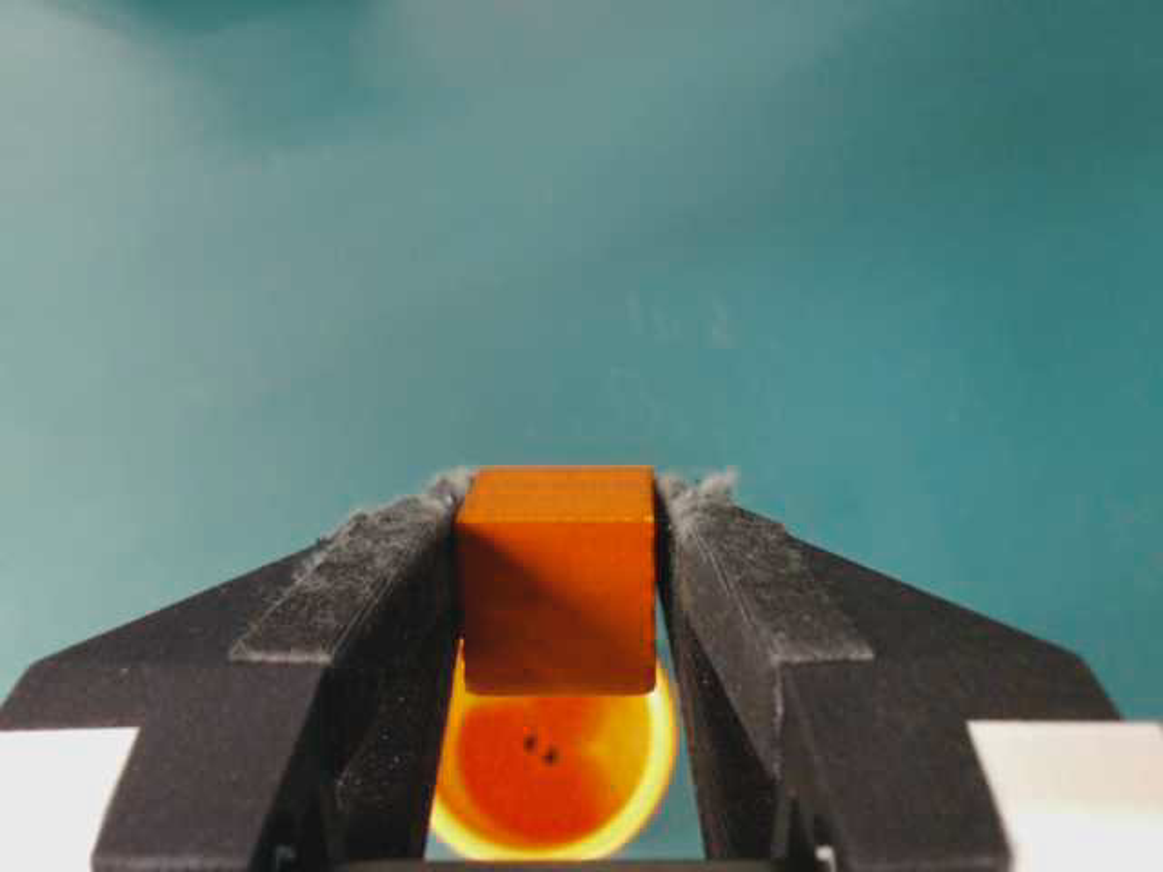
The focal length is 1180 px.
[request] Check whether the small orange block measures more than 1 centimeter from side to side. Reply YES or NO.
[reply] YES
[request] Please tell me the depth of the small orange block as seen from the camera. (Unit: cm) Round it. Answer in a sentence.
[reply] The range from the camera to the small orange block is 14 centimeters.
